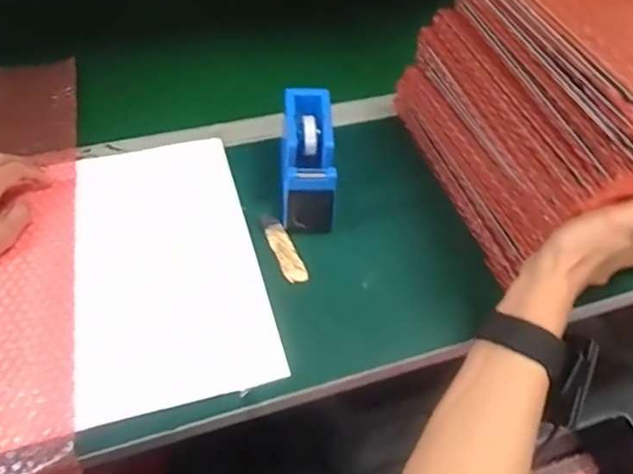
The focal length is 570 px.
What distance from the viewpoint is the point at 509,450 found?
14.33 inches

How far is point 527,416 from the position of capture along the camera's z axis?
377 mm

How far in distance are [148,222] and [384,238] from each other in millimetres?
270

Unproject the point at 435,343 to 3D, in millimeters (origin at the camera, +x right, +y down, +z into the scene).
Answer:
(101, 90, 483)

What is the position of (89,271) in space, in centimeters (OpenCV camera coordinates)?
(-25.3, 3.8, 63.9)

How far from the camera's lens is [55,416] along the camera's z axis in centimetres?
42.3

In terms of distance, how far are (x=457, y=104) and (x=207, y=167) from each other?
27.8 cm

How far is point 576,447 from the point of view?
0.769m

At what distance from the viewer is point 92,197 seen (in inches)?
24.54

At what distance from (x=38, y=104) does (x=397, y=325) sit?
1.629 ft

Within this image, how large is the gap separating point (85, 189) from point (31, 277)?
137 mm

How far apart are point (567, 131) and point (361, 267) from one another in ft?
0.687

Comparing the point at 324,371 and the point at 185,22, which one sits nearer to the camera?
the point at 324,371

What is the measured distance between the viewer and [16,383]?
1.456 ft

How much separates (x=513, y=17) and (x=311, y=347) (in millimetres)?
319

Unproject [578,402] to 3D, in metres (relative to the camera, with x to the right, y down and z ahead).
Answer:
(0.188, 0.119, 0.410)

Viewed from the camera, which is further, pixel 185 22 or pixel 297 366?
pixel 185 22

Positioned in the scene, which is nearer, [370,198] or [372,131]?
[370,198]

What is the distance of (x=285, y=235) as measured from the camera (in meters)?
0.554

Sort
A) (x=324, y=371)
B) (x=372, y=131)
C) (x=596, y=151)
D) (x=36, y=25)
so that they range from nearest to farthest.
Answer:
1. (x=596, y=151)
2. (x=324, y=371)
3. (x=372, y=131)
4. (x=36, y=25)

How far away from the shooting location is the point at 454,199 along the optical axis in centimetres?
60.0

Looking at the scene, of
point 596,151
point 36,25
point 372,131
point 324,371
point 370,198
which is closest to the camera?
point 596,151

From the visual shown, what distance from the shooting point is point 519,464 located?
363mm
